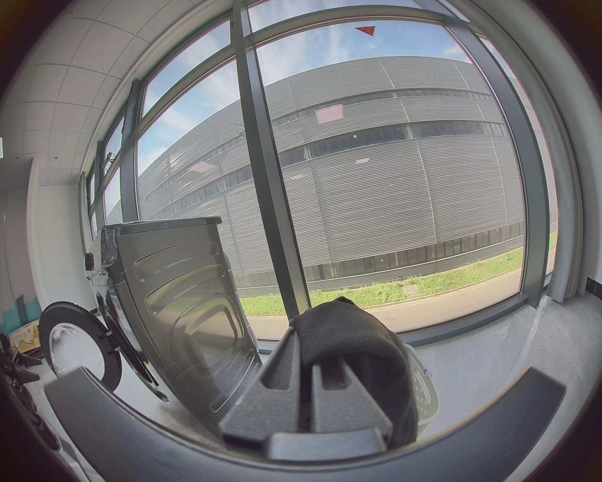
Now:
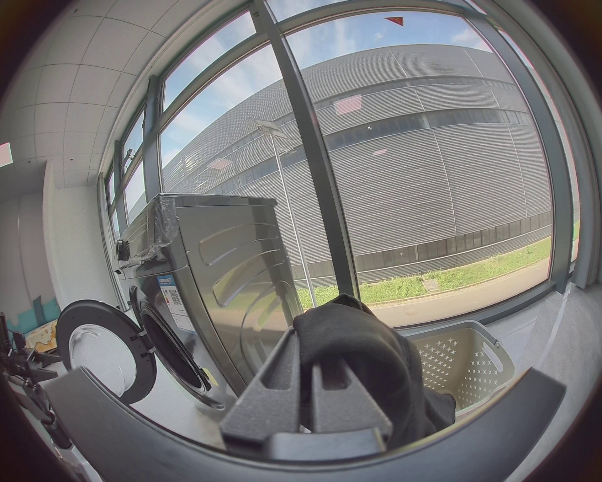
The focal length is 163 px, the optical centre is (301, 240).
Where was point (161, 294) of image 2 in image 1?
[112, 301]
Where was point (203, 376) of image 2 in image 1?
[148, 371]
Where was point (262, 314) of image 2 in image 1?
[196, 321]
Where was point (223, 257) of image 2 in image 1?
[156, 274]
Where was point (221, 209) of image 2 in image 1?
[157, 232]
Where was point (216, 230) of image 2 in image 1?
[151, 251]
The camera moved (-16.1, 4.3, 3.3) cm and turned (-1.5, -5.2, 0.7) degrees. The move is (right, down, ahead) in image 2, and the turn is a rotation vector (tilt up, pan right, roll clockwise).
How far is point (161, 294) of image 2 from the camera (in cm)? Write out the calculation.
Same point in image 1: (112, 301)
Lens distortion: too large to triangulate
Estimated depth: about 23.6 cm
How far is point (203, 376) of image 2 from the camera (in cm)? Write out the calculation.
Same point in image 1: (148, 371)
Lens distortion: too large to triangulate
Estimated depth: about 28.5 cm
